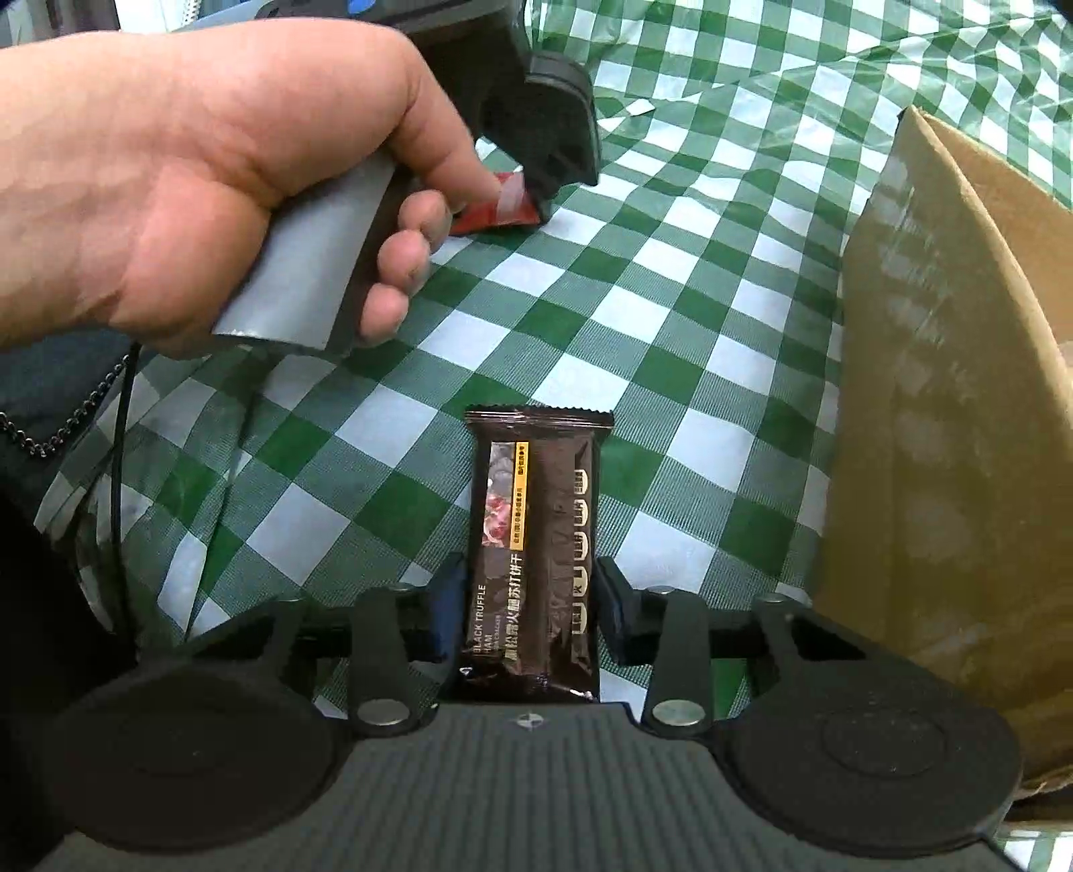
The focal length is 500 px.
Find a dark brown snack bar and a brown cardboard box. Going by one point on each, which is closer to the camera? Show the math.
Dark brown snack bar: pixel (534, 544), depth: about 14.0 cm
Brown cardboard box: pixel (939, 437), depth: about 11.0 cm
Comparison: 11.0 < 14.0
Answer: brown cardboard box
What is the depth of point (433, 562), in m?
0.171
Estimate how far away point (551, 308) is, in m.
0.245
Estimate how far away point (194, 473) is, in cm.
17.5
